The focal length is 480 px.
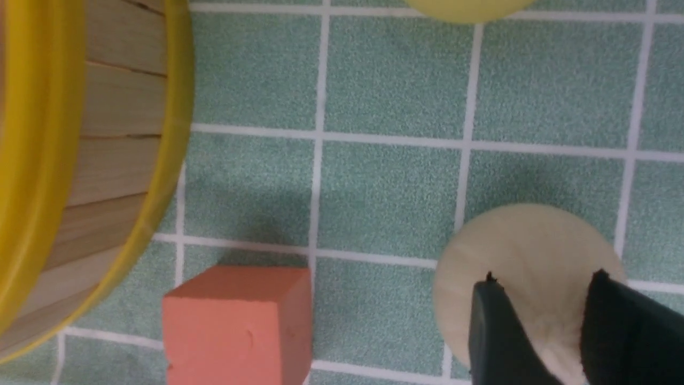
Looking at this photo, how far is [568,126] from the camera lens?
153 mm

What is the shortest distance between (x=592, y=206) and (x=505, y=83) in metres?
0.05

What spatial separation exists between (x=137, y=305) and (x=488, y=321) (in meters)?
0.14

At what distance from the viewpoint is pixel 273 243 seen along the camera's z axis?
0.566 feet

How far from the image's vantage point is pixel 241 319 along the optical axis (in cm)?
13.9

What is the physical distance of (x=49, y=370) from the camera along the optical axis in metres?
0.19

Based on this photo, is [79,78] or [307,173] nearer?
[79,78]

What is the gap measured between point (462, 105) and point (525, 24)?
0.03 metres

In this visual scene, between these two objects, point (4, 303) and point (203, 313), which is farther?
point (203, 313)

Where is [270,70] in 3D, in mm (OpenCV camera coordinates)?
(-28, -45, 167)

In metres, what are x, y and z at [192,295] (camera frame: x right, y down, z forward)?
(-0.047, 0.028, 0.144)

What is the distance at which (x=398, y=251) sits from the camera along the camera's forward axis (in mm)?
165

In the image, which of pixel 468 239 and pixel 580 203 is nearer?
pixel 468 239

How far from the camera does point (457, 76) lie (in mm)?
156

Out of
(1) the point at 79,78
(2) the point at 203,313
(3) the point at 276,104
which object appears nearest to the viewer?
(1) the point at 79,78

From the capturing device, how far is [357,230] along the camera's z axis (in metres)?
0.17

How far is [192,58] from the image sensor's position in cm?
16.9

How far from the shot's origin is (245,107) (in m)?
0.17

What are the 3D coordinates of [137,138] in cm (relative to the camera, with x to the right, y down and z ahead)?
(-6.5, -1.9, 14.8)

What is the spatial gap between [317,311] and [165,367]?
6.4 cm

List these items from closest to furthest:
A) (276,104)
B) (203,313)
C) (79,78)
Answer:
(79,78) < (203,313) < (276,104)

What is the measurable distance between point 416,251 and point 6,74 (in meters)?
0.12

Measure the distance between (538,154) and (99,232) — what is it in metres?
0.14
